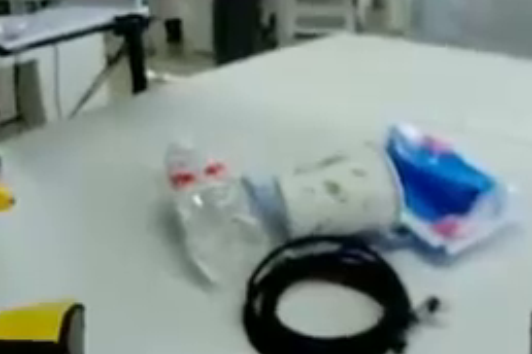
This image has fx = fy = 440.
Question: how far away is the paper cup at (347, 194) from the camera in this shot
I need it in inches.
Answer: Roughly 12.0 inches from the viewpoint.

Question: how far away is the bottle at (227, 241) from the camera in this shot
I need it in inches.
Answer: Roughly 12.1 inches from the viewpoint.

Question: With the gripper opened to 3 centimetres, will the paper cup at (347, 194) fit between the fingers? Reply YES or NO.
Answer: NO.

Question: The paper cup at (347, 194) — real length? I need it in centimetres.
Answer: around 8.3 centimetres

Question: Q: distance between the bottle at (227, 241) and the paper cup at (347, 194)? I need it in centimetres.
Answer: It comes to 9.3 centimetres.

